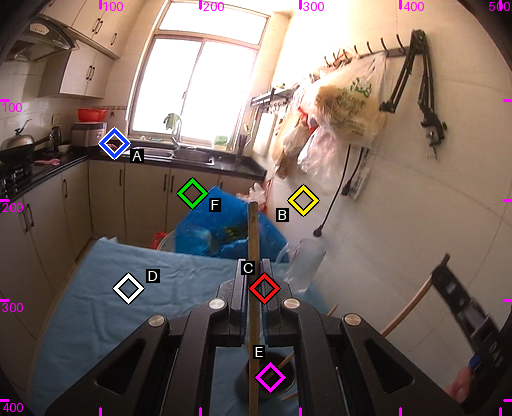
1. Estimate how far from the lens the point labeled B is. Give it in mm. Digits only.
928
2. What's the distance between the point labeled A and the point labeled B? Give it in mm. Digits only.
1777
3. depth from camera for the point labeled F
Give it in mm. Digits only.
1424
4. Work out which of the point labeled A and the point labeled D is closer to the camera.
point labeled D
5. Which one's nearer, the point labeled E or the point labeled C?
point labeled C
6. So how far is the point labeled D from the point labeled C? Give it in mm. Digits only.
450
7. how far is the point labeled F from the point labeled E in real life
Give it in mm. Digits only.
1350
